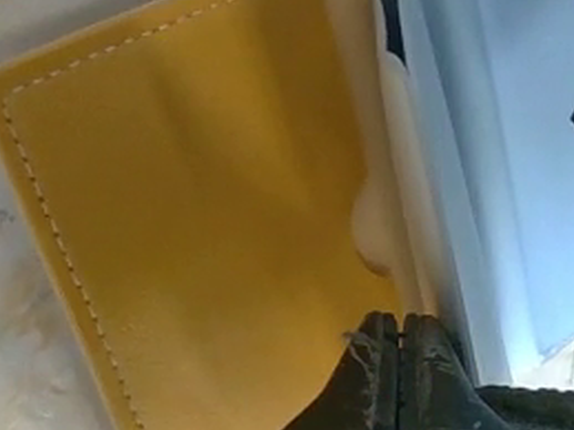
[request] is pixel (x=233, y=400) further away than 10 centimeters from cam
[reply] Yes.
[request] Find which of pixel (x=400, y=145) and pixel (x=9, y=176) lies farther from the camera.
[reply] Pixel (x=400, y=145).
[request] Find the distance between pixel (x=233, y=335) and the camera.
[reply] 18.0 centimeters.
[request] Estimate the distance from the camera to pixel (x=306, y=375).
[reply] 19.1 centimeters.
[request] Give me the depth of pixel (x=242, y=264).
[reply] 17.7 centimeters.
[request] Looking at this photo, what's the depth of pixel (x=513, y=145)?
[reply] 18.6 centimeters.
